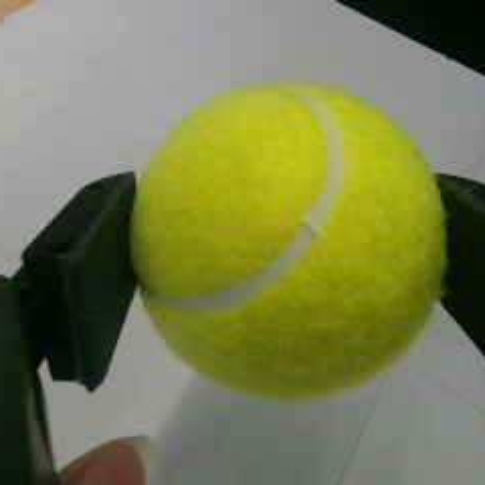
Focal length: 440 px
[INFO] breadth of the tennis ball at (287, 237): 2.6 inches
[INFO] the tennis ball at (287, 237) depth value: 3.1 inches
